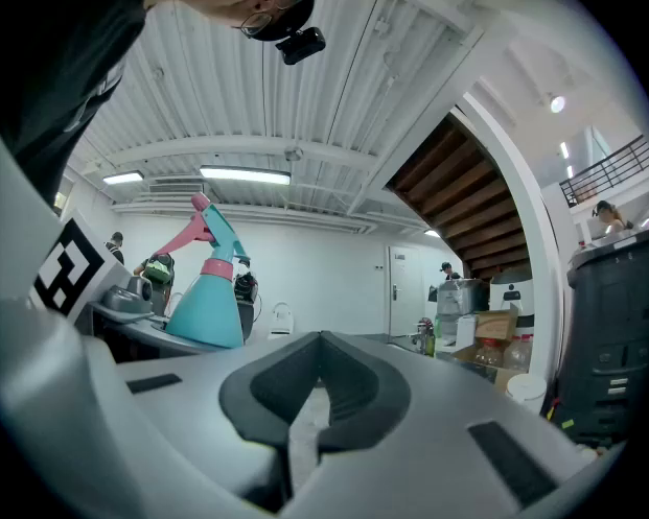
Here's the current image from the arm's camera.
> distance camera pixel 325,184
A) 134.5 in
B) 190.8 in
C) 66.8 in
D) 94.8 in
D
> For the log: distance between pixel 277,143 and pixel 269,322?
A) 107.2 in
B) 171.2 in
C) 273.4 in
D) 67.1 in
A
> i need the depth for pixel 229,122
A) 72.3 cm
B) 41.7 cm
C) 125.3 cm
C
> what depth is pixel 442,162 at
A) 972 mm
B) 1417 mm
B
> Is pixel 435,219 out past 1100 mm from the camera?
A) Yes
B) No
A
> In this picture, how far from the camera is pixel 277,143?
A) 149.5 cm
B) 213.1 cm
A
